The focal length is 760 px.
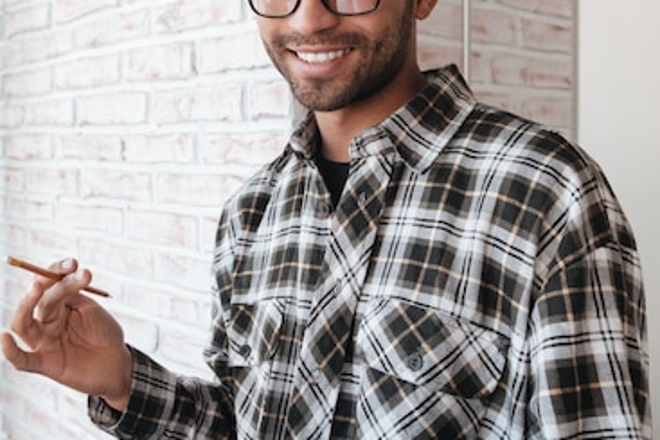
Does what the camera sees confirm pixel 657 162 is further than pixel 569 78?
Yes

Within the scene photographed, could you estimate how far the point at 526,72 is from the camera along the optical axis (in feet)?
4.93

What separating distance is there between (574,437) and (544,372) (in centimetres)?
6

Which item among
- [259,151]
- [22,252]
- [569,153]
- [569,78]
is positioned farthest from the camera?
[22,252]

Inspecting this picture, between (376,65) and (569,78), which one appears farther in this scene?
(569,78)

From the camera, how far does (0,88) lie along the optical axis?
6.39 ft

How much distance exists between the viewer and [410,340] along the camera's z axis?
757 mm

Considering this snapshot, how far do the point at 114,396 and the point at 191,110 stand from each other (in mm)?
608

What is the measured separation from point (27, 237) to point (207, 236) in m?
0.77

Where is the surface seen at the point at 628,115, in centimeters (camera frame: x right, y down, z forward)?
(83, -29, 219)

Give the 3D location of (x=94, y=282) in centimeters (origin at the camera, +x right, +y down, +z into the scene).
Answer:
(-51, 14, 162)

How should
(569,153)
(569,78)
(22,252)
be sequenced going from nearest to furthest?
(569,153) → (569,78) → (22,252)

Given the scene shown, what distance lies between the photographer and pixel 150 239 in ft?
4.79

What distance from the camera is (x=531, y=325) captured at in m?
0.72

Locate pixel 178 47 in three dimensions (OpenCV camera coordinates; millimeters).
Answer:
(-273, -312, 1347)

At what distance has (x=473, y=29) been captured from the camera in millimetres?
1388

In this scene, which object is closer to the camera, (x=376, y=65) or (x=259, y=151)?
(x=376, y=65)

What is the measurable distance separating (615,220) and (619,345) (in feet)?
0.40

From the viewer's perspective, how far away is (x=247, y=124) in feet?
4.02

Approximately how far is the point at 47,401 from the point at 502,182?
1404mm

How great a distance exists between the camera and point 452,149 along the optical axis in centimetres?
82

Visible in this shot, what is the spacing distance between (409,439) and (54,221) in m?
1.27

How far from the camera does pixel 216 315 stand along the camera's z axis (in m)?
0.97
